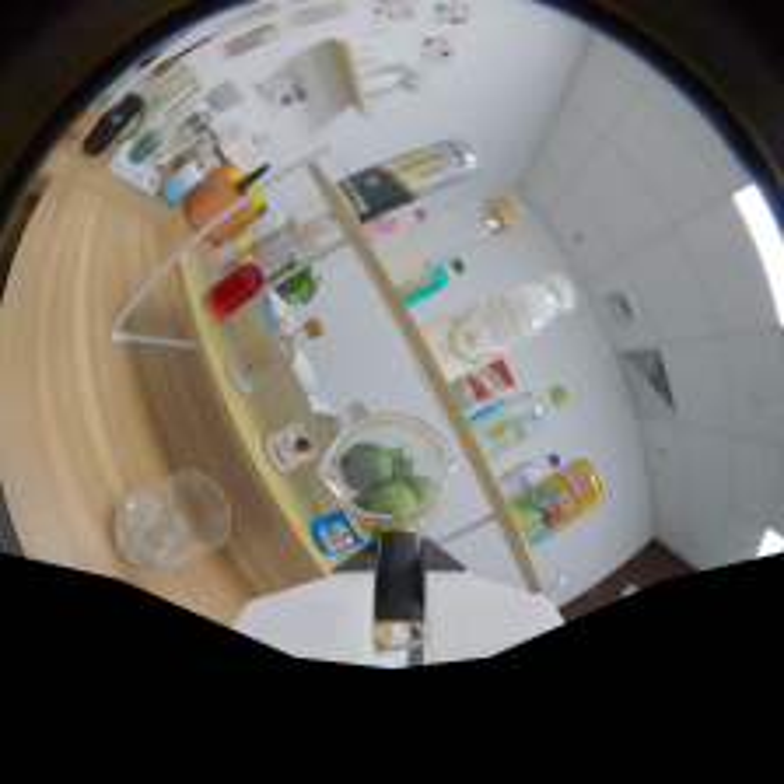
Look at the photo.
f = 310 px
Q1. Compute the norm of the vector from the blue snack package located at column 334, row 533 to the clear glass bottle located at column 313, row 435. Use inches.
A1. 3.6 in

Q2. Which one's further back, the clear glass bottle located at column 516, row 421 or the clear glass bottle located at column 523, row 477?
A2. the clear glass bottle located at column 523, row 477

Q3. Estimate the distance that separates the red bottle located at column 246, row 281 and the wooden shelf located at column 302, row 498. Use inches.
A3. 8.6 in

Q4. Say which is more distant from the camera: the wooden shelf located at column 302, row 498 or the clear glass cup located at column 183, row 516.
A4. the wooden shelf

